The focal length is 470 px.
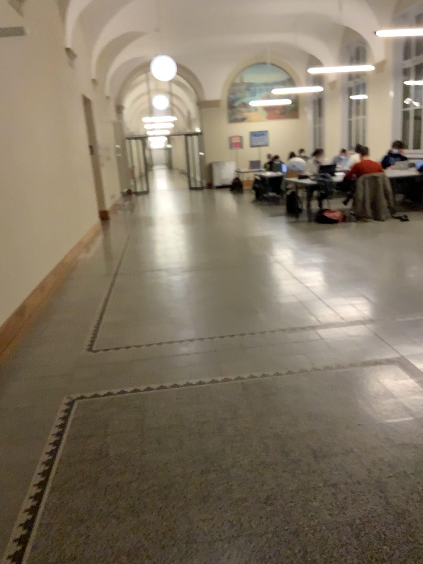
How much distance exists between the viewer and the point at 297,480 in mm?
2043

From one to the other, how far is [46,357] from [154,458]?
1.63 m

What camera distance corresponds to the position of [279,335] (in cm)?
367

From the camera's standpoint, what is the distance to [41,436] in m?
2.51

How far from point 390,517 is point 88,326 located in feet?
9.68

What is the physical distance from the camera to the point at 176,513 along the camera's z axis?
1.91 meters

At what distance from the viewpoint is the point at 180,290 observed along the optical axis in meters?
4.95

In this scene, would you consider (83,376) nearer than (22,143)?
Yes

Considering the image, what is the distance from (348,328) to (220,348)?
1037 millimetres

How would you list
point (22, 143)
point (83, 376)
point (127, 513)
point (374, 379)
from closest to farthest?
point (127, 513), point (374, 379), point (83, 376), point (22, 143)

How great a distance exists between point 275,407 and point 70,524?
1221 millimetres

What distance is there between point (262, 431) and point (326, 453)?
1.16 feet

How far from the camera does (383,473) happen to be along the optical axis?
6.72 feet

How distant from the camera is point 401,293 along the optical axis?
447 cm

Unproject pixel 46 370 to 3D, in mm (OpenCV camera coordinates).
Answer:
(-1160, 666, 3332)

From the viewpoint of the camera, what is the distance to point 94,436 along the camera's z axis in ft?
8.13

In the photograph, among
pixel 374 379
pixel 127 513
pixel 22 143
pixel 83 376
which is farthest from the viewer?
pixel 22 143

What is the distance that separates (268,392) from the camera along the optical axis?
9.27ft

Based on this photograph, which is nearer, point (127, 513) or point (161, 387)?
point (127, 513)

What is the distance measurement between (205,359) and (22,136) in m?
2.66

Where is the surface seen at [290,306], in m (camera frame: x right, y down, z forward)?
(0.73, 0.28, 4.31)

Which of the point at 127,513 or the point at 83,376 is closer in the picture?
the point at 127,513

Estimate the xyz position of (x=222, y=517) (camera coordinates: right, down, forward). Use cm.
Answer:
(5, 96, 187)
